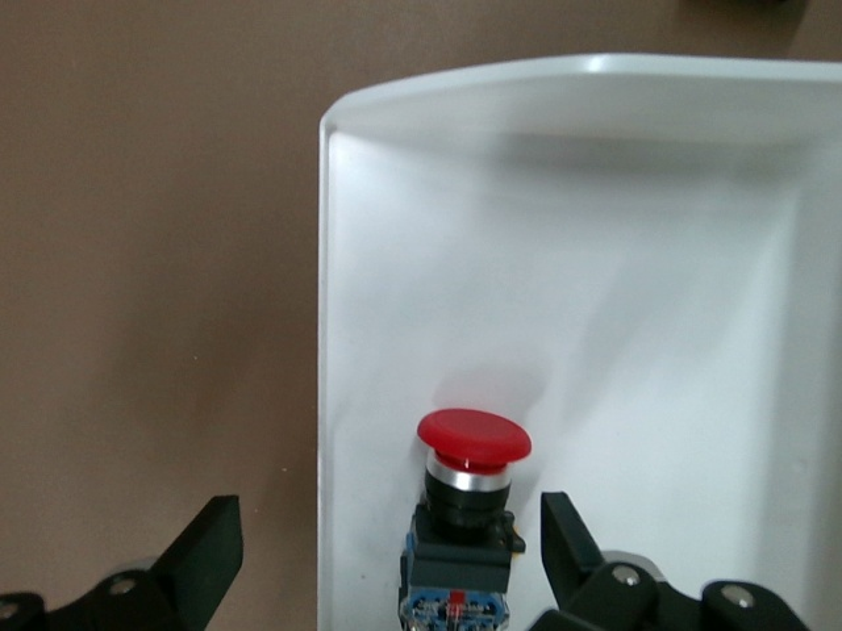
Q1. Which way is the button at (471, 527) from the gripper, left or right? Format: JSON
A1. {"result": "right"}

Q2. Distance the end effector must still advance to come level with the pulled-out drawer at (684, 251)? Report lengths in millimetres. A rough figure will do. Format: JSON
A2. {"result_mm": 36}

Q3. lateral/vertical alignment correction for the pulled-out drawer at (684, 251)
Report lengths in millimetres. A rough figure will do. Format: JSON Count left and up as positive.
A3. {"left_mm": -110, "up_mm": 81}

Q4. The button at (471, 527): how far in front of the fingers, along the direction the hand points? Report lengths in millimetres. A rough figure will do. Format: JSON
A4. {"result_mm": 6}

Q5. In the tool frame, where vertically is the button at (471, 527) compared with the gripper's line of pointing? Report lengths in millimetres. A rough figure will do. Format: JSON Use signs: + is up.
A5. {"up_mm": -12}

